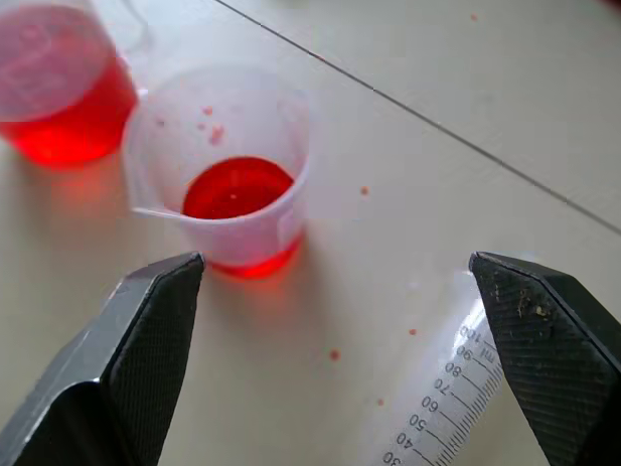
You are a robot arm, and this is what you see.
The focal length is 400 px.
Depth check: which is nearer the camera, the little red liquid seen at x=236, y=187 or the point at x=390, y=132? The little red liquid seen at x=236, y=187
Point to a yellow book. I don't see any yellow book in this image.
